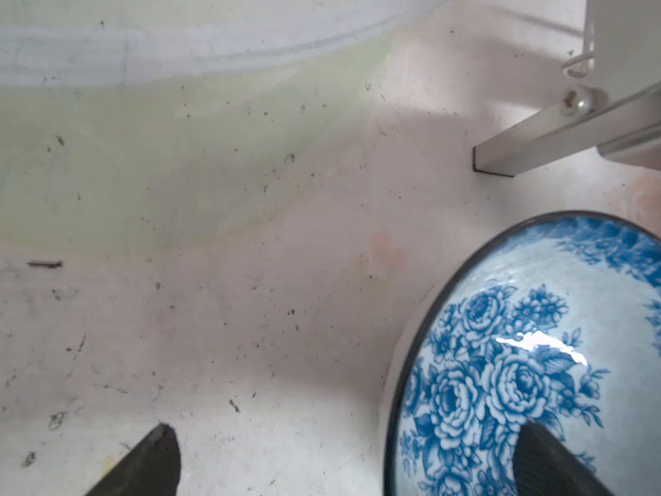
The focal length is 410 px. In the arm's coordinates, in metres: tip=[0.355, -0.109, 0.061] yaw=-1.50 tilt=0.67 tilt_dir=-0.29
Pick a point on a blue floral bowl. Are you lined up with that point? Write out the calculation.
Blue floral bowl: at (573, 331)
Spot straight below the gripper: (307, 398)
Offset right in the picture ~ 0.096 m
Offset up in the picture ~ 0.020 m
Picture right, in the arm's axes = (cos(yaw), sin(yaw)) = (cos(-1.50), sin(-1.50)) = (0.071, -0.997)
Picture up, in the arm's axes = (-sin(yaw), cos(yaw)) = (0.997, 0.071)
Move = offset right * picture right + offset up * picture up = 0.096 * (0.071, -0.997) + 0.020 * (0.997, 0.071) = (0.027, -0.094) m
New position = tip + move = (0.355, -0.109) + (0.027, -0.094) = (0.382, -0.203) m
Length of the move = sqrt(0.027**2 + (-0.094)**2) = 0.098 m
Lined up (within 0.02 m)? 0.098 >= 0.02, so no
